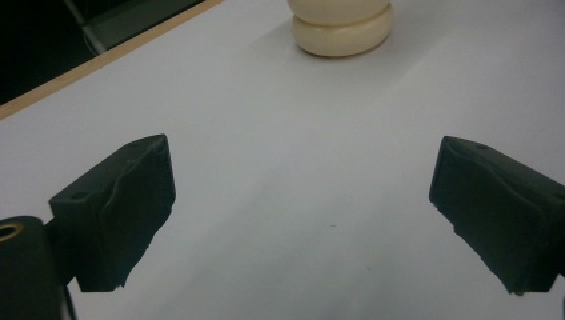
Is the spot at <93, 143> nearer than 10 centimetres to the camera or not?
nope

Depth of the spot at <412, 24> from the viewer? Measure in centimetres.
30.9 centimetres

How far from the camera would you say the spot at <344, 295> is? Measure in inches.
5.8 inches

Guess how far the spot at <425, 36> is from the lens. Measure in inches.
11.4 inches

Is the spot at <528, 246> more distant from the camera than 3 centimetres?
yep

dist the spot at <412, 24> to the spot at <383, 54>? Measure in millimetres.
64 millimetres

